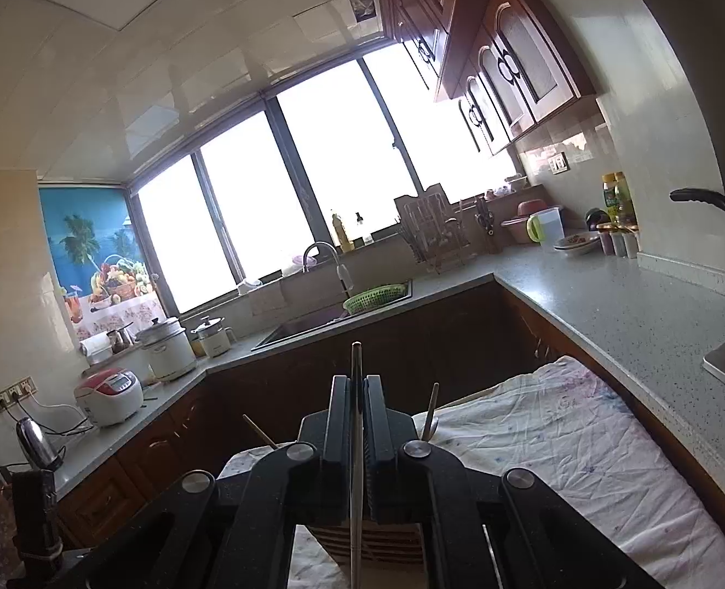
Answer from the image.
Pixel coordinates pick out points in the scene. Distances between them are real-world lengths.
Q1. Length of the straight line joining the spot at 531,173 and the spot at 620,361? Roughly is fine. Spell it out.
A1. One hundred sixty-three centimetres.

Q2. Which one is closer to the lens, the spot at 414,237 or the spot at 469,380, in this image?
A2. The spot at 469,380.

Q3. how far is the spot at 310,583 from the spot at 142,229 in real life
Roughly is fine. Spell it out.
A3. Two hundred sixty-two centimetres.

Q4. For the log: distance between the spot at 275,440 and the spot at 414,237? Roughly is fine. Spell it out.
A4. One hundred twenty-three centimetres.

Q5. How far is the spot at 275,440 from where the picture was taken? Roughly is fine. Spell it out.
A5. One hundred fifty-six centimetres.

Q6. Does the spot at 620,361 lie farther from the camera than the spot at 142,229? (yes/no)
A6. No.

